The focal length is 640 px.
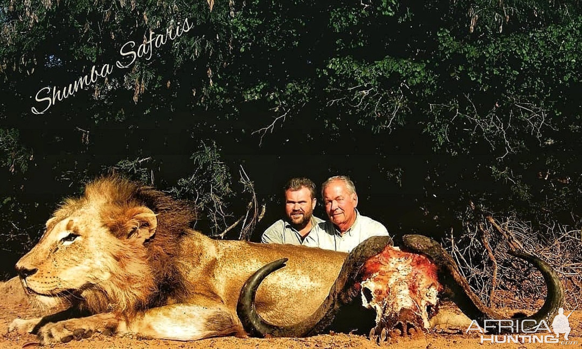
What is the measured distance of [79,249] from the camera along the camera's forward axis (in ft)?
15.4

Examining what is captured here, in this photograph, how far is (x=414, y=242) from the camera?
4137 millimetres

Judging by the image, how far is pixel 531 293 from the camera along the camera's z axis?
8914mm

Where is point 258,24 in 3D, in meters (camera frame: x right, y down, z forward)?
(-0.46, -2.14, 9.17)

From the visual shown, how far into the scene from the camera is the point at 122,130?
9.78 m

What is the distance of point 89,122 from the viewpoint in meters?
9.76

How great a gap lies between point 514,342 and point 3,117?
27.2ft

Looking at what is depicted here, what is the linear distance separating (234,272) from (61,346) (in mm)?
1404

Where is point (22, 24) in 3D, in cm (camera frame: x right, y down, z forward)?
(-401, -224, 959)

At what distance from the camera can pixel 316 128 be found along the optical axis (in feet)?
31.2

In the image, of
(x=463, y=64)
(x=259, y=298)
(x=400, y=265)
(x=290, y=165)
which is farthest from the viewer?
(x=290, y=165)

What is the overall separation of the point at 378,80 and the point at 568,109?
104 inches

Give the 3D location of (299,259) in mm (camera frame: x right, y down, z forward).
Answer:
(73, 703, 5285)

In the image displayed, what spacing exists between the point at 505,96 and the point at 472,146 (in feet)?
2.67

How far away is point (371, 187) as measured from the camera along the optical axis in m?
9.88

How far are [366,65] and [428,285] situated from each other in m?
4.98

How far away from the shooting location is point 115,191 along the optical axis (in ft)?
16.9

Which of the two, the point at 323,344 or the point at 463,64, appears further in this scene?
the point at 463,64

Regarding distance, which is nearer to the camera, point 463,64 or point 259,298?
point 259,298

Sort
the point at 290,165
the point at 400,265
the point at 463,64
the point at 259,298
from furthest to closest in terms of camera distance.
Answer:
1. the point at 290,165
2. the point at 463,64
3. the point at 259,298
4. the point at 400,265

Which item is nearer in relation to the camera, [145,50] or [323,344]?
[323,344]

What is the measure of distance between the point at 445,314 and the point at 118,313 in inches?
108

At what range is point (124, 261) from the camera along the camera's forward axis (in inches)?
189
